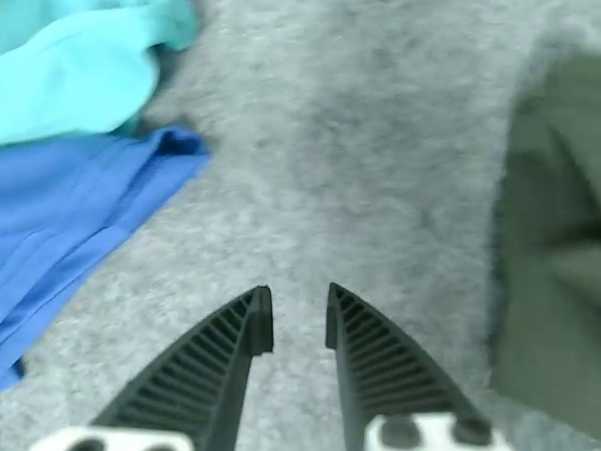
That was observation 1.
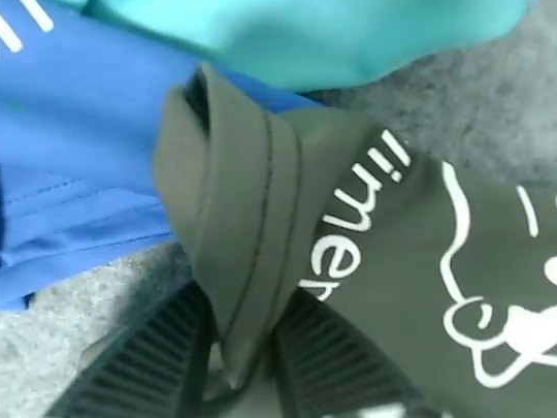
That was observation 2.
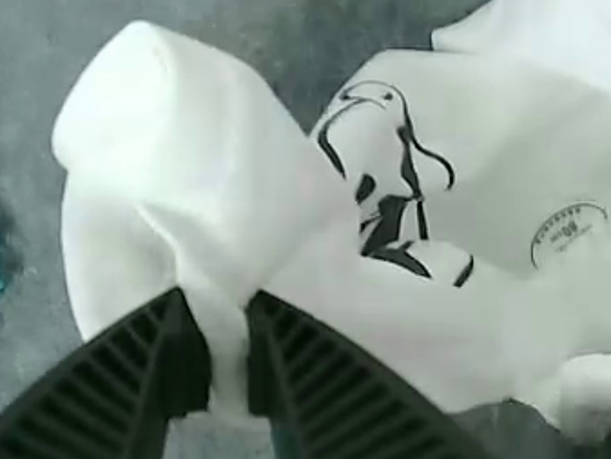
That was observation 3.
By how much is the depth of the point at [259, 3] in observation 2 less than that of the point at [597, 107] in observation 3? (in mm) 169mm.
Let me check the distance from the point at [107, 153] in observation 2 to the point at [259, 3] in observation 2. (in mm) 54mm.
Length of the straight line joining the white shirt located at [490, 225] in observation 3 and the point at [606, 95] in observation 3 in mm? 61mm.
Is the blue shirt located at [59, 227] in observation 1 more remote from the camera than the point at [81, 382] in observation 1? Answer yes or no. No.
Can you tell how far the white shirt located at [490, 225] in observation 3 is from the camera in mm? 285mm.
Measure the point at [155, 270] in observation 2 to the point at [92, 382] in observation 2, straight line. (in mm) 84mm.
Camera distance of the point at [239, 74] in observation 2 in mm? 126mm.
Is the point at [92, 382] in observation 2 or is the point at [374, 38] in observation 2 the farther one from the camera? The point at [374, 38] in observation 2.
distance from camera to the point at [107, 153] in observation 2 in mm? 116mm.
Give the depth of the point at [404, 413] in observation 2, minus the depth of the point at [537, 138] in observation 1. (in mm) -117mm.
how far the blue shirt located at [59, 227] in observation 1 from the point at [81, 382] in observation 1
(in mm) 80mm.
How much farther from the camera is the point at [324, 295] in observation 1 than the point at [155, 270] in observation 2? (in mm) 33mm.
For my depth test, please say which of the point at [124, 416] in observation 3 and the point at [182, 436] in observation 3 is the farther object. The point at [182, 436] in observation 3.
